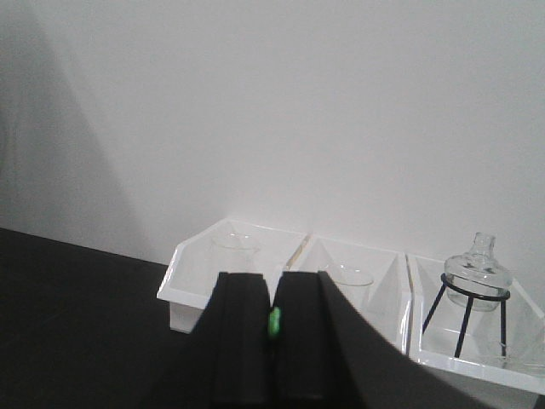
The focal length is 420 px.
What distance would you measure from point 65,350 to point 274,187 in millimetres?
391

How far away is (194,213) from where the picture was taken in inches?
30.52

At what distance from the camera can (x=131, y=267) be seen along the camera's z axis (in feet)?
2.512

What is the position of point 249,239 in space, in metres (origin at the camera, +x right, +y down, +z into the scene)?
(-0.038, 0.086, 0.732)

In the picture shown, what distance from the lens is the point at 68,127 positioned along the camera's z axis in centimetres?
81.7

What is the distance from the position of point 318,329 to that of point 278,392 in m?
0.021

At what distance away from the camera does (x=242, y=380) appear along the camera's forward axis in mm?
76

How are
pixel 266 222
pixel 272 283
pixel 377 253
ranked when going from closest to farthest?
pixel 272 283 < pixel 377 253 < pixel 266 222

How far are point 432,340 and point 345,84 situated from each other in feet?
1.325

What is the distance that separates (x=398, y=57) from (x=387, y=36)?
36mm

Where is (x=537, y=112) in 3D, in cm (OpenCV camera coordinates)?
(38.7, -11.3, 61.6)

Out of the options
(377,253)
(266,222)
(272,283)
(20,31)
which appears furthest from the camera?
(20,31)

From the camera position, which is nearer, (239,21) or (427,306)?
(427,306)

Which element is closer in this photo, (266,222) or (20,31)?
(266,222)

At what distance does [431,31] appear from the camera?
2.084 feet

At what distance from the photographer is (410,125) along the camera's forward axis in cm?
66.1

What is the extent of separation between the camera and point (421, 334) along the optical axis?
0.484 metres

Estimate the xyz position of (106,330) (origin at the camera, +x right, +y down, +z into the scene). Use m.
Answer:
(-0.217, 0.185, 0.554)

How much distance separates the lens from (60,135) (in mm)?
824

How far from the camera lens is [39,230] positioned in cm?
86.3

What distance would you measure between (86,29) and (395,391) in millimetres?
865

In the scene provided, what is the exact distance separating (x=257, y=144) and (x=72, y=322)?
387 mm

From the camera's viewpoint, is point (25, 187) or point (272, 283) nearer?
point (272, 283)
